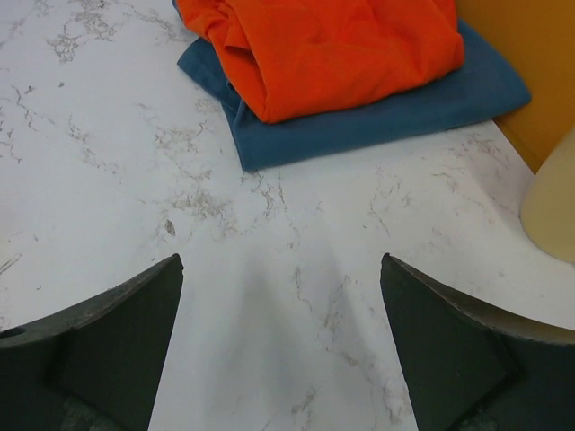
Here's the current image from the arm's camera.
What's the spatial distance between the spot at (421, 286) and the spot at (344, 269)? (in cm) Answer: 11.8 cm
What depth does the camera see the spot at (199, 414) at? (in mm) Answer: 180 mm
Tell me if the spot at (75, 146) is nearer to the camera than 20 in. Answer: yes
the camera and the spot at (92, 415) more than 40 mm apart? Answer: yes
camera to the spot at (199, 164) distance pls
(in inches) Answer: 10.6 in
